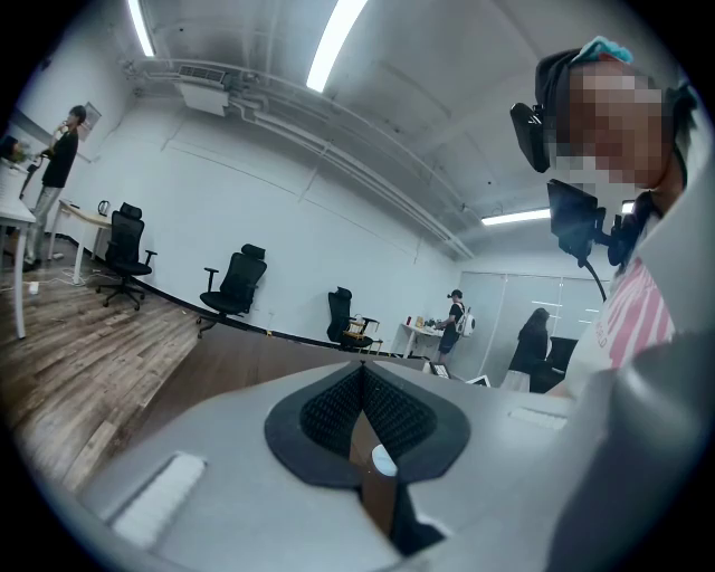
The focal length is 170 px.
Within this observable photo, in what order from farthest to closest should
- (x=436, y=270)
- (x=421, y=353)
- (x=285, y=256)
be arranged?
(x=436, y=270)
(x=421, y=353)
(x=285, y=256)

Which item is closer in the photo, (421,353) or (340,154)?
(340,154)

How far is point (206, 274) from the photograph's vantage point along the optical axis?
1865 millimetres

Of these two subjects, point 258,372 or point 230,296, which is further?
point 230,296

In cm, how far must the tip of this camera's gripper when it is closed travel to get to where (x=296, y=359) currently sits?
54.3

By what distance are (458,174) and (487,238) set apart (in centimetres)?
170.2

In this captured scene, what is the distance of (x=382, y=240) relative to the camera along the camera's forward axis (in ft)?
10.042

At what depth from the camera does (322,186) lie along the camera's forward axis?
98.36 inches

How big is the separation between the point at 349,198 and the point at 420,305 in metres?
2.613

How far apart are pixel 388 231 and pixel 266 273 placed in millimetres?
2228

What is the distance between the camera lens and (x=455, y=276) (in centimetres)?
395.4

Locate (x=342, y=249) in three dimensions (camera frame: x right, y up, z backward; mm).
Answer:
(-299, 511, -2722)

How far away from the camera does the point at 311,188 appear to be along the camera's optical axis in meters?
2.419

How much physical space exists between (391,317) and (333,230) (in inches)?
76.93

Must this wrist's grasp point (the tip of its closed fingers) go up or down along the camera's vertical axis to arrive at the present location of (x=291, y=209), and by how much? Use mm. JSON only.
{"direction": "up", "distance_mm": 1128}

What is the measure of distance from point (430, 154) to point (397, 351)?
3.926 metres

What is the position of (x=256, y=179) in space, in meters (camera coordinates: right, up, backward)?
(-1.542, 1.504, -2.038)

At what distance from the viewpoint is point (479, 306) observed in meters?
3.123

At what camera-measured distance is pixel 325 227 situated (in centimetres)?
257.6

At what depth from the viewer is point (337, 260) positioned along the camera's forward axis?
8.857 ft

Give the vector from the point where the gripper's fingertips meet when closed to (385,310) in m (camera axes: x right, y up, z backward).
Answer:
(0.475, -0.504, -3.045)

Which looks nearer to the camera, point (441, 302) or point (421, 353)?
point (421, 353)

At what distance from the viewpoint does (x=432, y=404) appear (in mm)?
70

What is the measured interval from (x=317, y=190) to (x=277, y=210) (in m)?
0.719

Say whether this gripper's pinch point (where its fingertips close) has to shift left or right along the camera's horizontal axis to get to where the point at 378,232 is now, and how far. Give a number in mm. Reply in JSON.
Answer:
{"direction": "right", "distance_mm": 313}

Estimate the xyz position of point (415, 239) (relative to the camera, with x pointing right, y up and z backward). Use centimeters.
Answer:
(115.5, 87.6, -343.3)

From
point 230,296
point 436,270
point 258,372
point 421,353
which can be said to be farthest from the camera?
point 436,270
